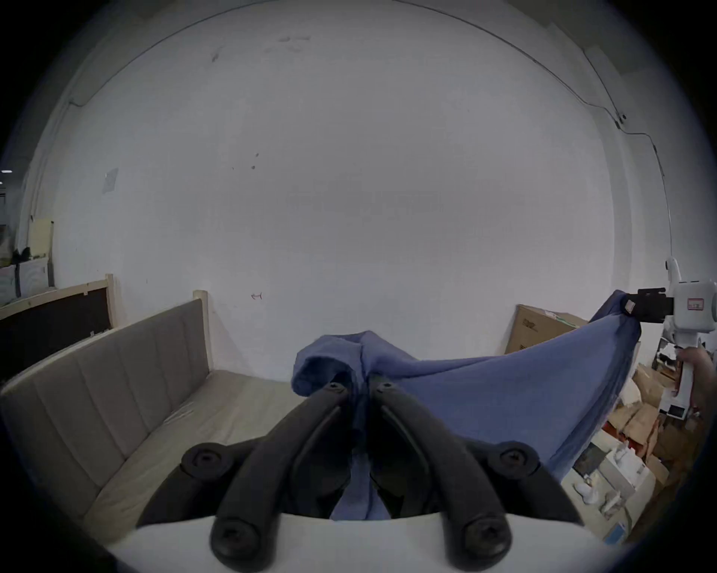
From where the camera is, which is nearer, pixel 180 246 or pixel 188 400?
pixel 188 400

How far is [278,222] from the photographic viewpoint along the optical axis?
2.577 feet

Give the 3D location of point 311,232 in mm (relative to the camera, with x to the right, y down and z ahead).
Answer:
(-185, -215, 800)

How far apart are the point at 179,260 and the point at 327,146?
85.2cm

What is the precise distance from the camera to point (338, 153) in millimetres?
747

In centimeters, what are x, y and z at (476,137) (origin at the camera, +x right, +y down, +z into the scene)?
(55.9, -71.7, 74.3)

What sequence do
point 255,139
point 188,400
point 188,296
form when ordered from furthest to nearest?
point 188,296 → point 255,139 → point 188,400

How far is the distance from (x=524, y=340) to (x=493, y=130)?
1070mm

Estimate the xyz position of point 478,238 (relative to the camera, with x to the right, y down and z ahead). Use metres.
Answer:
(0.532, -0.218, 0.837)

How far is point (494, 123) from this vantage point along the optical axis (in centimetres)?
72.1

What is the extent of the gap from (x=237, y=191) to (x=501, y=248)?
121.5cm

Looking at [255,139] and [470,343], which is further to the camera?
[470,343]

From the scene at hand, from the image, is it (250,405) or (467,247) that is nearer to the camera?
(250,405)

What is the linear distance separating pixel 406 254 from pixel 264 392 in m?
0.836

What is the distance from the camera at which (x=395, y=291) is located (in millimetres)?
859

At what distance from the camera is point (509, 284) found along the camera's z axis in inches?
34.87

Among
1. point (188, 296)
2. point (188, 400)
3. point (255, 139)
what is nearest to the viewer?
point (188, 400)

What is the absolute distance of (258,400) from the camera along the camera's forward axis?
726mm

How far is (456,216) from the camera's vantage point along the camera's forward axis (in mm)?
816

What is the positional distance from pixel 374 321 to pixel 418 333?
20.4cm

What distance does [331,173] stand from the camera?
2.501 feet

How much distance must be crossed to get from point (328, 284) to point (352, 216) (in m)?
0.285

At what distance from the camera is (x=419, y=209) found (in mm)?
805
